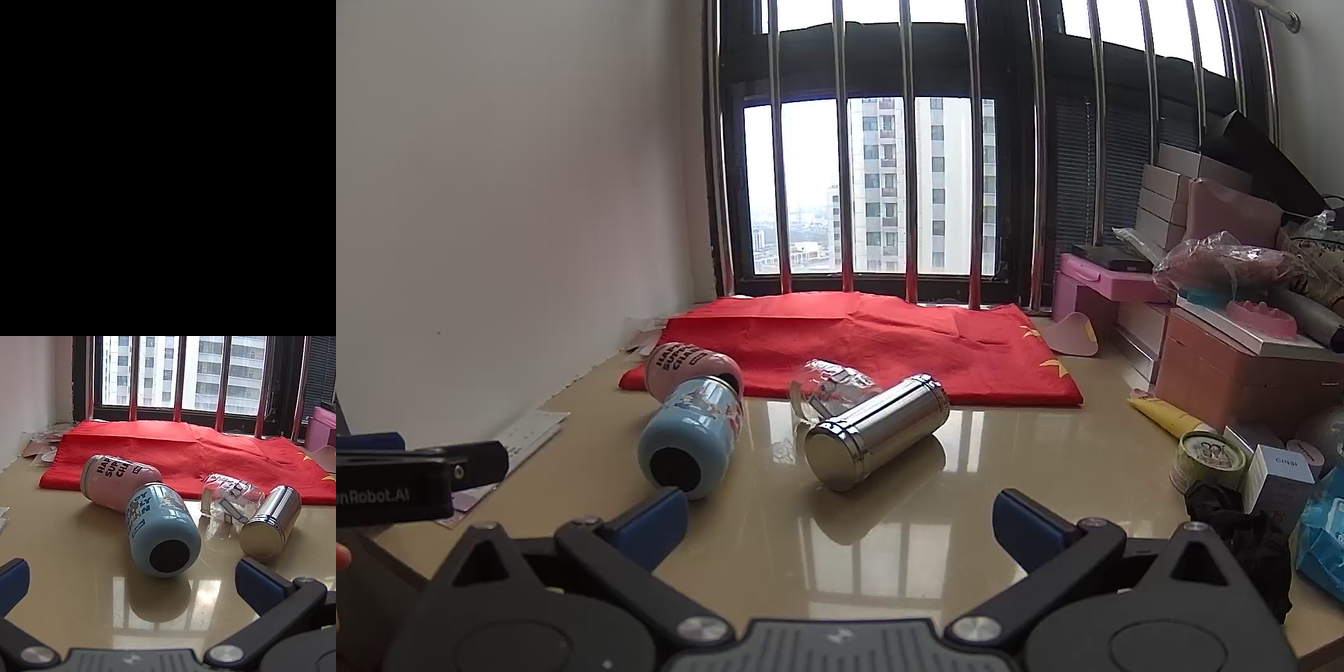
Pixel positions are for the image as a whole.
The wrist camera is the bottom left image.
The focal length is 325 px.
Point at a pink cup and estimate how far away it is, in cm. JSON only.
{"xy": [116, 480], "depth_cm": 47.0}
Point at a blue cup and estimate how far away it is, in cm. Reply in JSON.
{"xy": [162, 537], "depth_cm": 33.9}
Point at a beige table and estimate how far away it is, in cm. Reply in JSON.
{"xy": [71, 582], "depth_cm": 35.7}
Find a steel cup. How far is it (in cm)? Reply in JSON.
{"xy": [270, 527], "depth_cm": 37.4}
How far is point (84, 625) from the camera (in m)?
0.299
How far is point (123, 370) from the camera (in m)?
0.973
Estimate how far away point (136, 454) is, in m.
0.677
